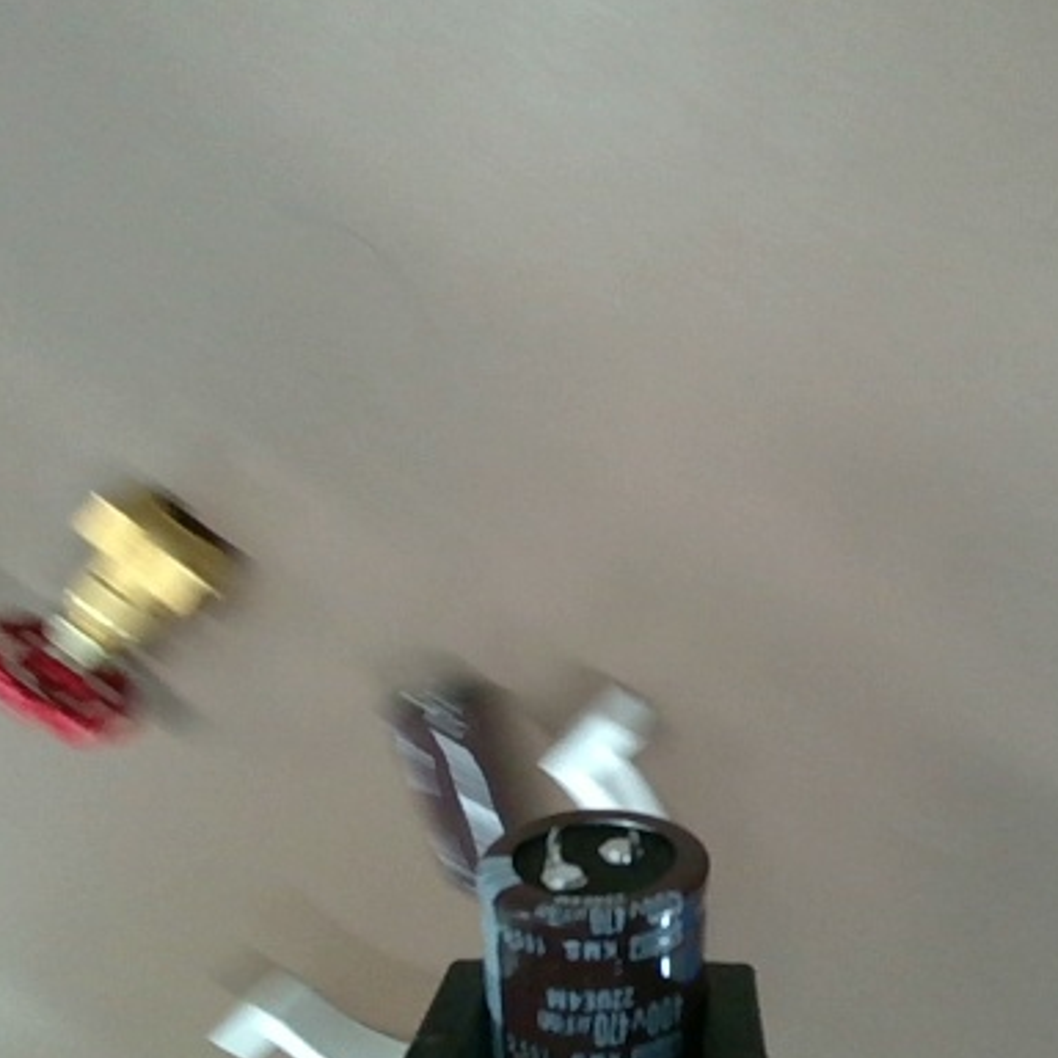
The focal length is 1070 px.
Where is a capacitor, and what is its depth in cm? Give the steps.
Position in the image: (590, 894)
Edge pixels: (491, 1012), (701, 1012)
Span in pixels = 701 - 491 = 210 px
Physical span ≈ 2.8 cm
Distance = focal length * physical span / span in pixels = 1070 * 2.8 / 210 = 14.3 cm
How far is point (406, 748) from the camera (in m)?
0.323
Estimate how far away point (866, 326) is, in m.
0.281
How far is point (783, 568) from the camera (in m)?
0.307
